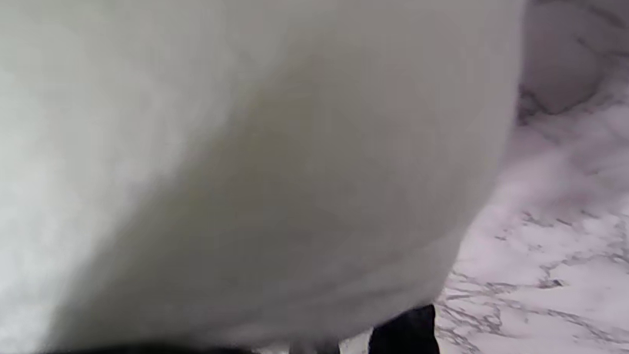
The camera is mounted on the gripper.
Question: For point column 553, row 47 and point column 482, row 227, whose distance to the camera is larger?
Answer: point column 482, row 227

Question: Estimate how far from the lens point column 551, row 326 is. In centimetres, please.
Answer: approx. 27.1cm

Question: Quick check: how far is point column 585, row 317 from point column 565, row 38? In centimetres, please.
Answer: approx. 20.1cm

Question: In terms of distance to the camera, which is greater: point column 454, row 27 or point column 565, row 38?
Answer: point column 565, row 38

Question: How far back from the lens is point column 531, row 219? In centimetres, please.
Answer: approx. 18.1cm

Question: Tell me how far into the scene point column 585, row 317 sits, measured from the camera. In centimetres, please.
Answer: approx. 24.8cm

